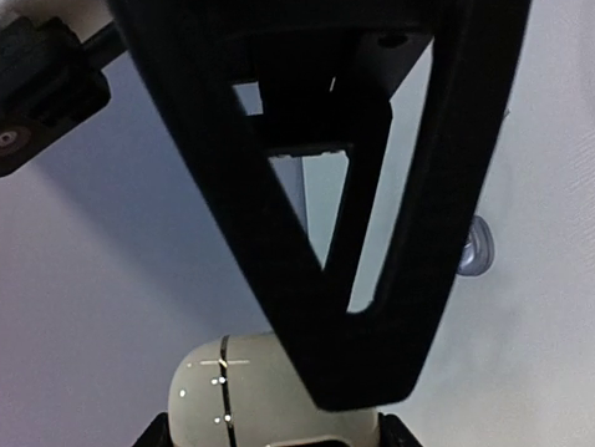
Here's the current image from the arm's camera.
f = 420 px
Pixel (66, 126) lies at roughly 4.5 inches from the camera.
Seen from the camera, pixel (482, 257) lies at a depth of 15.5 inches.
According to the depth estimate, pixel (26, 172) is 21.1 inches from the camera.
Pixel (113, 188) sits 23.7 inches from the camera.
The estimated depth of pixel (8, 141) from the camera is 3.9 inches.
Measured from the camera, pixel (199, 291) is 23.6 inches away.
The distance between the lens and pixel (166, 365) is 20.8 inches.
